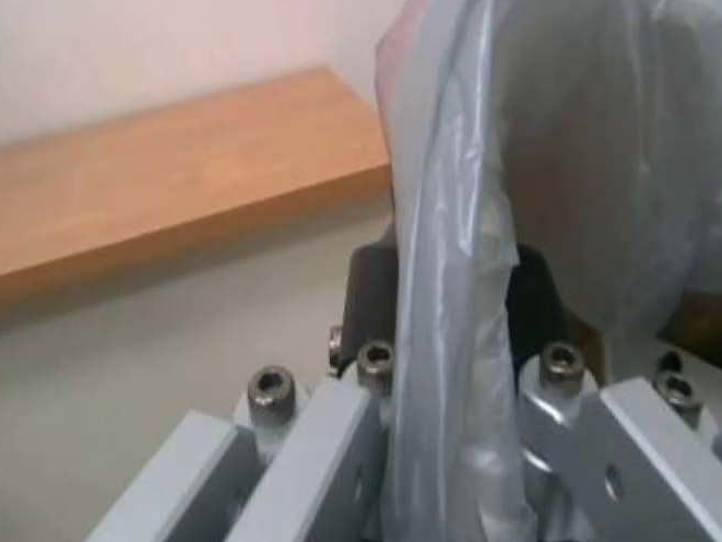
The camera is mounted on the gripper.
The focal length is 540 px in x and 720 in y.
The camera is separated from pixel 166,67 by 594 mm.
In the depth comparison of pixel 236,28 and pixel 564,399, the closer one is pixel 564,399.
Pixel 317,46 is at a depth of 620 mm.
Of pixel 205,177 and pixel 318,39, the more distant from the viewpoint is pixel 318,39.
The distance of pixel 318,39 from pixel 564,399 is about 573 mm.
